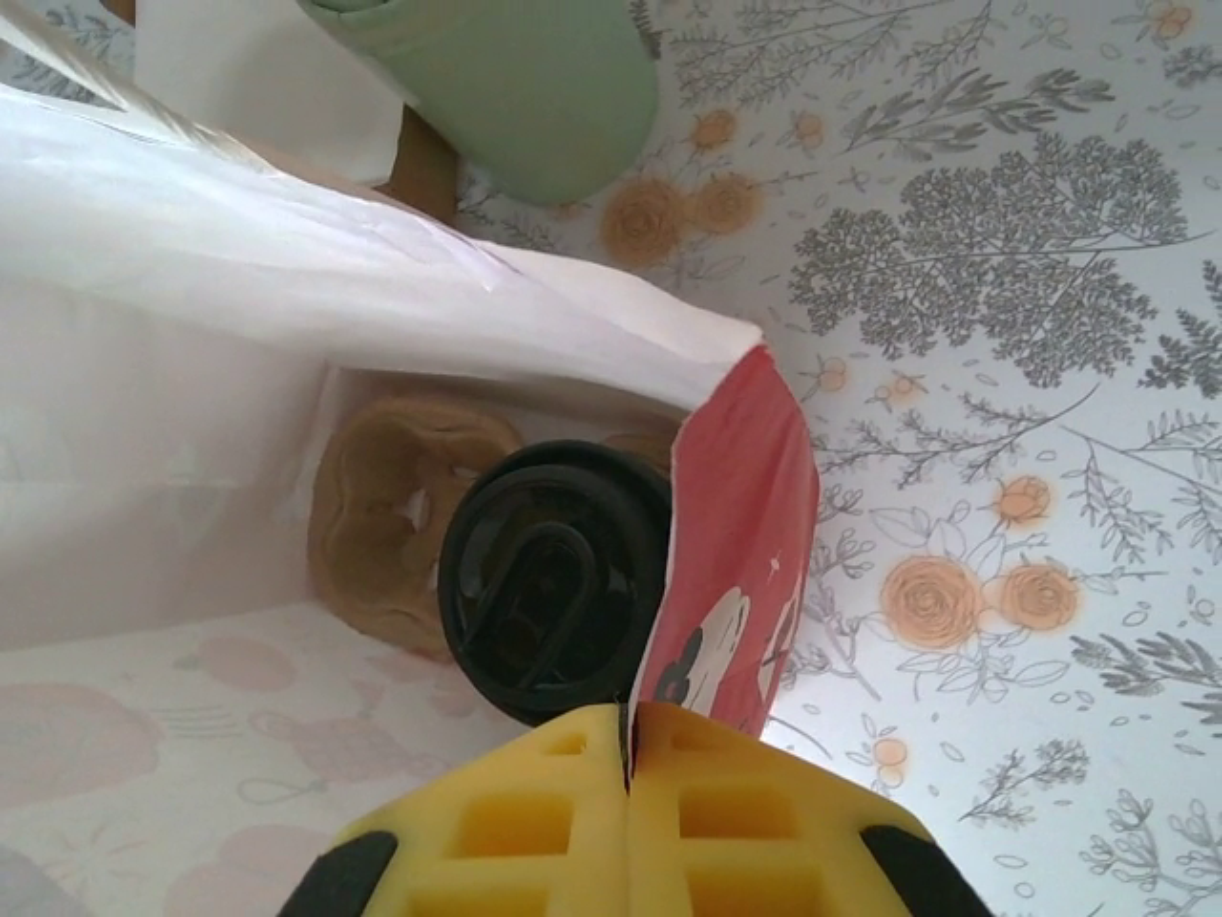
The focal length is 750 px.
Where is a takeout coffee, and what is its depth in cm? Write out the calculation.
Pixel: (545, 583)
Edges: (505, 711), (595, 443)
Size in the image = √((595 - 505)² + (711 - 443)²) = 283 px
Real size ≈ 8.2 cm
Depth = focal length · real size / size in the image = 750 · 8.2 / 283 = 21.7 cm
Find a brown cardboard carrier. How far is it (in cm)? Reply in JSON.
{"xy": [384, 497], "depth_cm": 32.8}
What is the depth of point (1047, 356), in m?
0.307
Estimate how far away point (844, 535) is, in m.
0.327
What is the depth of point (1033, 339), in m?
0.310
